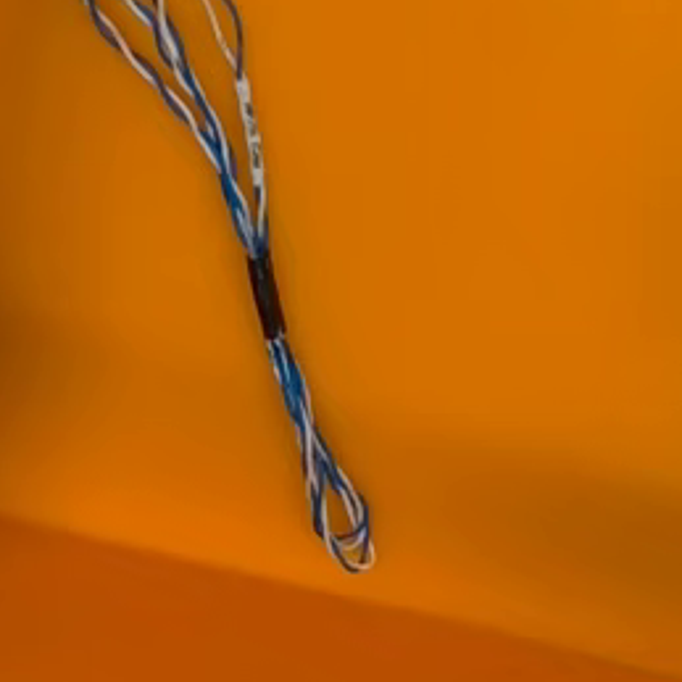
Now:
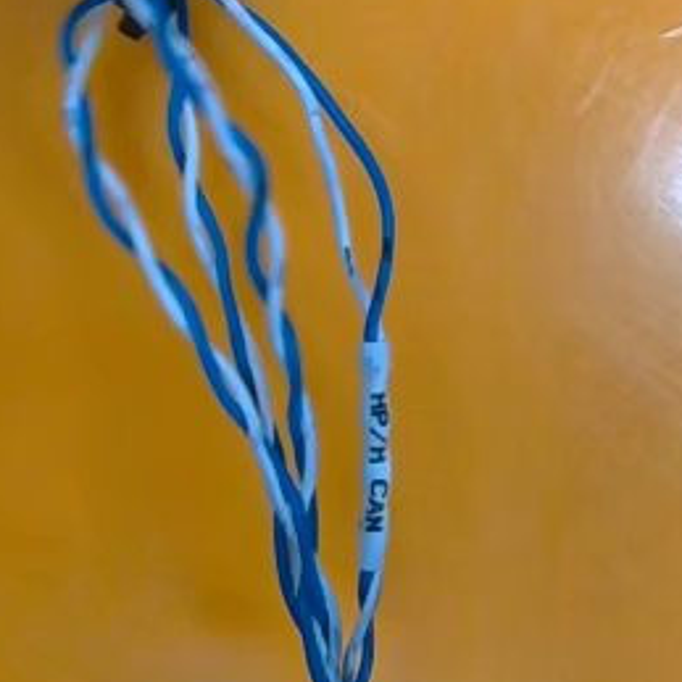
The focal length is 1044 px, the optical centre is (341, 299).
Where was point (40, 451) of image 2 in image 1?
[197, 167]
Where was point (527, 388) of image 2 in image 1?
[448, 66]
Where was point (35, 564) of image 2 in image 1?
[212, 231]
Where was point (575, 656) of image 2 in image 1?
[534, 223]
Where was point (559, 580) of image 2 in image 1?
[507, 177]
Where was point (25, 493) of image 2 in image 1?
[196, 193]
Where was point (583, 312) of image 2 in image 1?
[466, 13]
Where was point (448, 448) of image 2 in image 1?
[414, 113]
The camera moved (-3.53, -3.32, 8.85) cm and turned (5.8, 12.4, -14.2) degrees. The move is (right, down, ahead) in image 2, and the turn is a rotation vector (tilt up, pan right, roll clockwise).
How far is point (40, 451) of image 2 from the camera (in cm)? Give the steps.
Same point in image 1: (197, 167)
Lens distortion: small
Without the rotation = (197, 167) rotated by (-5.8, -12.4, 14.2) degrees = (-13, 207)
Shift in y = 207 - 451 = -244 px
Pixels from centre = 207 - 299 = -92 px
Depth = (focal length × move down - pixels from centre × move ahead) / shift = (1044 × (-3.32) - (-92) × 8.85) / (-244) = (-3466.08 - (-814.2)) / (-244) = -2651.88 / (-244) = 10.9 cm
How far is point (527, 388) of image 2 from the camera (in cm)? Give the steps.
Same point in image 1: (448, 66)
Lens distortion: small
Without the rotation = (448, 66) rotated by (-5.8, -12.4, 14.2) degrees = (263, 180)
Shift in x = 263 - 527 = -264 px
Pixels from centre = 263 - 341 = -78 px
Depth = (focal length × move right - pixels from centre × move ahead) / shift = (1044 × (-3.53) - (-78) × 8.85) / (-264) = (-3685.32 - (-690.3)) / (-264) = -2995.02 / (-264) = 11.3 cm
